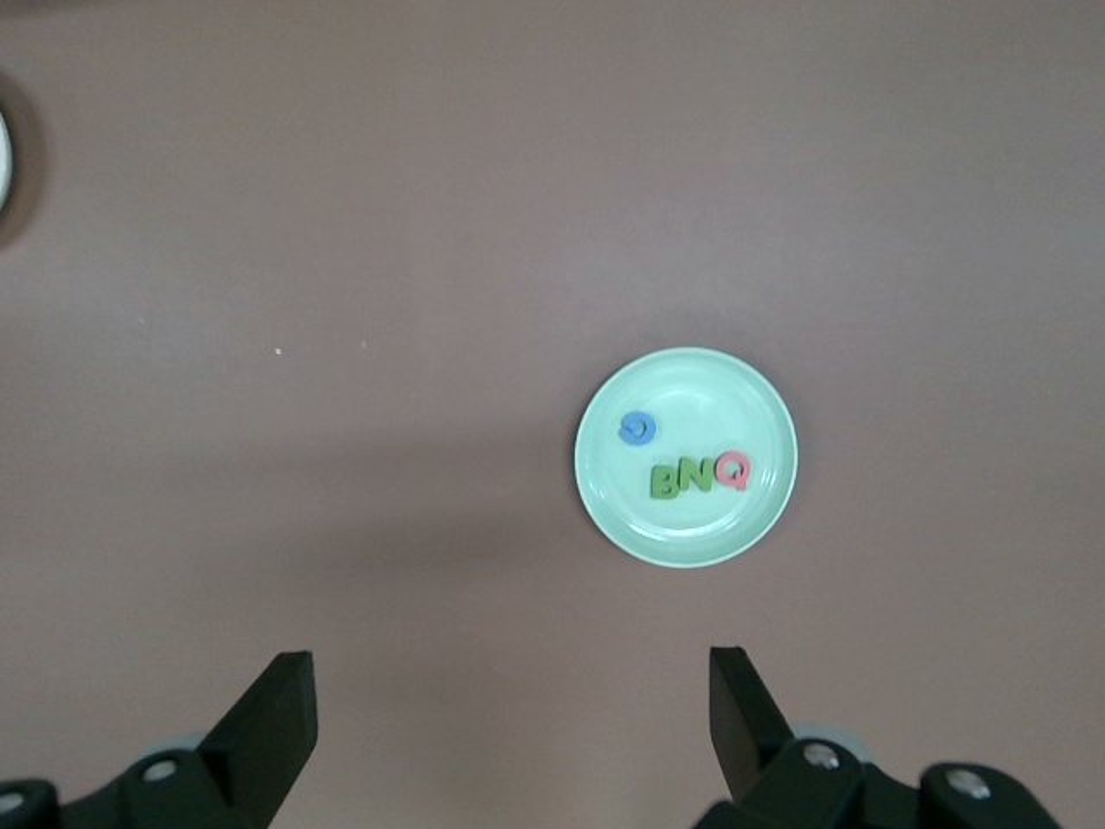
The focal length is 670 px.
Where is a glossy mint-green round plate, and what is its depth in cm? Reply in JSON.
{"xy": [684, 441], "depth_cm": 61.1}
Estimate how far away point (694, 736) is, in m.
0.642
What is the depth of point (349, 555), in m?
0.639
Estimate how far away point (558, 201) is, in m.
0.598
